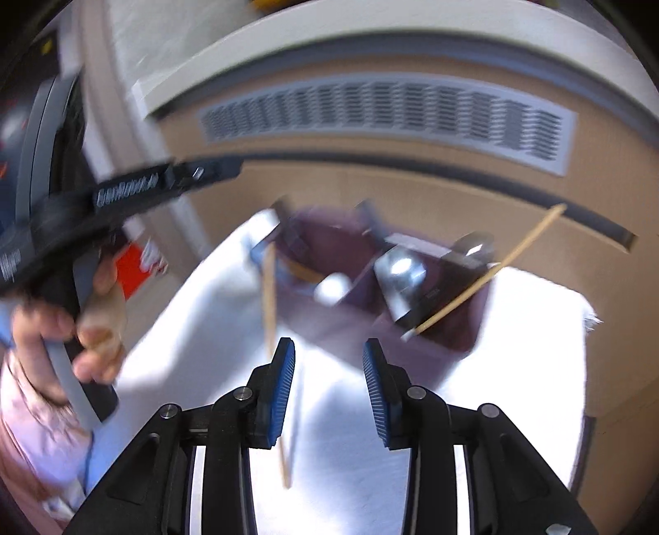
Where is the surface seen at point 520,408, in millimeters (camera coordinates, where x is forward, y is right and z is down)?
(162, 180, 121)

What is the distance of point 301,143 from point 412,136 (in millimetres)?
169

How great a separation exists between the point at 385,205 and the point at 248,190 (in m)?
0.288

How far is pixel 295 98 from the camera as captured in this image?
28.8 centimetres

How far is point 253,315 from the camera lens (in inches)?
11.23

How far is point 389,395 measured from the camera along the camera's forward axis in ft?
0.260

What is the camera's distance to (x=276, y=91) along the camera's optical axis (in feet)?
0.952

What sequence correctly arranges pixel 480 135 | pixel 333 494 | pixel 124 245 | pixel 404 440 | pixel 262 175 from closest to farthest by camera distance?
pixel 404 440 < pixel 333 494 < pixel 480 135 < pixel 262 175 < pixel 124 245

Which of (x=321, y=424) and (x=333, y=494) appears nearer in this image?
(x=333, y=494)

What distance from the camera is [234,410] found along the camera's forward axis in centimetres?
6.9

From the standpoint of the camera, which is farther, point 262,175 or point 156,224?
point 156,224

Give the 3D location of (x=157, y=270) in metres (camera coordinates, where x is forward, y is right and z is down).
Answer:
(1.264, -1.013, -0.055)

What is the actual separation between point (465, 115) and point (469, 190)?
3.81 inches

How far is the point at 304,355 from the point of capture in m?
0.243

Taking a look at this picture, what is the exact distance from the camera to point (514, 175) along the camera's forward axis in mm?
219

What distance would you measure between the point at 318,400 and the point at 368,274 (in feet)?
0.403

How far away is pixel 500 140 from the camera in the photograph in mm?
200

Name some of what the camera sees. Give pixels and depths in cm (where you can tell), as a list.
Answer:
- dark maroon utensil organizer [453,325]
- white table [206,329]: 27.9 cm
- wooden chopstick [486,276]: 14.7 cm
